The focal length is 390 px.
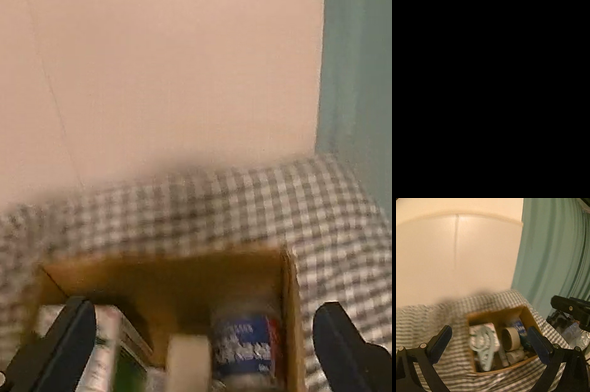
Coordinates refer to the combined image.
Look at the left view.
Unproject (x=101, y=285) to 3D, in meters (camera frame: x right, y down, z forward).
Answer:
(-0.082, 0.078, 0.323)

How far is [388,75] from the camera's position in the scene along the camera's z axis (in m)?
0.480

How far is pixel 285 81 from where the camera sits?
444 millimetres

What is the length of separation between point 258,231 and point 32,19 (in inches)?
13.41

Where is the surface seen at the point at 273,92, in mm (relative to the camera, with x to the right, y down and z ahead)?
(94, -126, 451)

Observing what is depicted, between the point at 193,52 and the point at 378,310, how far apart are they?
0.332 meters

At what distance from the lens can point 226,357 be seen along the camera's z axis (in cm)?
27.7

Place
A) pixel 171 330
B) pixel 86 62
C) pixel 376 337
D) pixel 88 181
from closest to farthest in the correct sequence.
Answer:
pixel 376 337 → pixel 171 330 → pixel 86 62 → pixel 88 181

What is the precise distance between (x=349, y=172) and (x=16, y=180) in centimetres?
44.6

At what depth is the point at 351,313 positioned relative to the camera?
33.1cm

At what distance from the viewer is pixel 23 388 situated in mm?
72

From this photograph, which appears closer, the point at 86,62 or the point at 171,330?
the point at 171,330

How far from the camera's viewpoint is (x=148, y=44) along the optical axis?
400mm

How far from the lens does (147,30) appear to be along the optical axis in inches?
15.33

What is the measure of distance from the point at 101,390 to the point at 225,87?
1.140 feet

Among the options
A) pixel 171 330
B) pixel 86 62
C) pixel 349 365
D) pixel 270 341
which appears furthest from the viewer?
pixel 86 62

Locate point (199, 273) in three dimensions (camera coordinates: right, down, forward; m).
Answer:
(0.003, 0.062, 0.308)

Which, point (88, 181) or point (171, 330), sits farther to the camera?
point (88, 181)

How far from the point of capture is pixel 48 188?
0.510 m

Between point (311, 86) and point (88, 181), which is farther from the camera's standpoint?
point (88, 181)

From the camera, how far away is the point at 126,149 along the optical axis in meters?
0.485

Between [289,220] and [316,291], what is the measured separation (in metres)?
0.091

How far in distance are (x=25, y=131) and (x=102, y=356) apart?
0.313m
